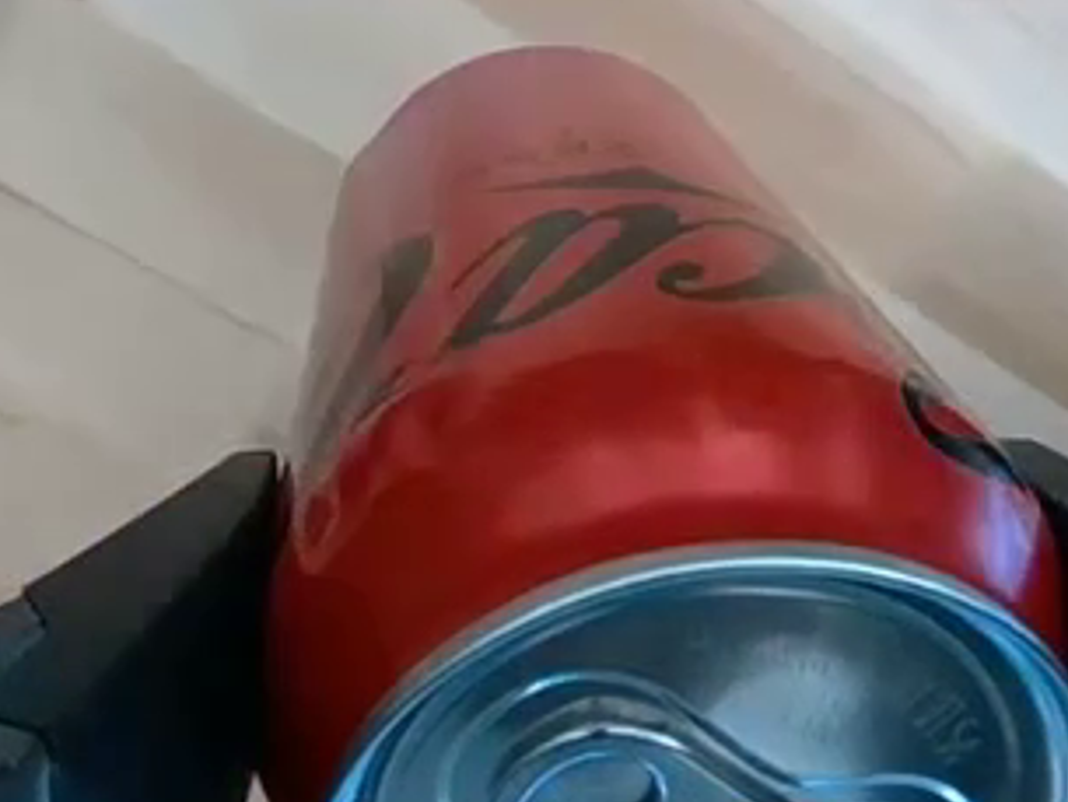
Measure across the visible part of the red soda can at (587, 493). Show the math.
True span ≈ 5.1 cm
Edges: (295, 493), (1027, 493)
Apparent span = 1027 - 295 = 732 px
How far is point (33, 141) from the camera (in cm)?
24.7
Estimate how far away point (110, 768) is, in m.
0.07
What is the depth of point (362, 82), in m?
0.25
